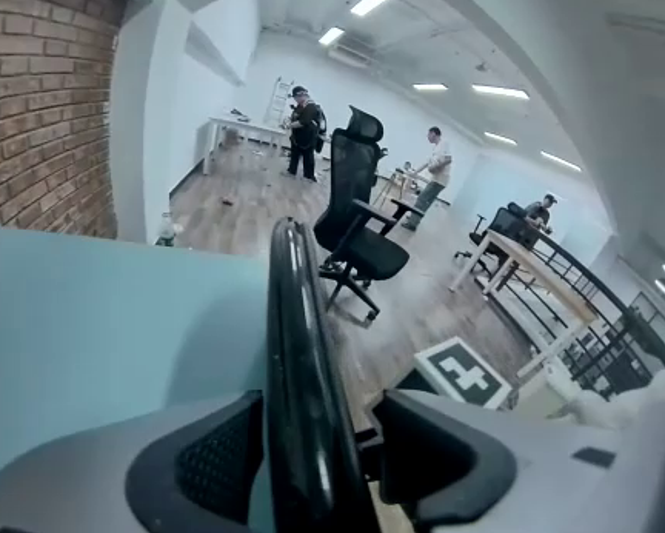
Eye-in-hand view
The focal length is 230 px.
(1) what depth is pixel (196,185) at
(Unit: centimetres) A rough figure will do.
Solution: About 245 cm
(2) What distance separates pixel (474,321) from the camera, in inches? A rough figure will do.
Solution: About 82 in
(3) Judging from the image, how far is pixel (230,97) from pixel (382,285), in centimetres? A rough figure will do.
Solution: About 493 cm
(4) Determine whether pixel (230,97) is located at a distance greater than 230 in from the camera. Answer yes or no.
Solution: No
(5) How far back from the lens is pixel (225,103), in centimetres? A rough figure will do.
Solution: About 373 cm
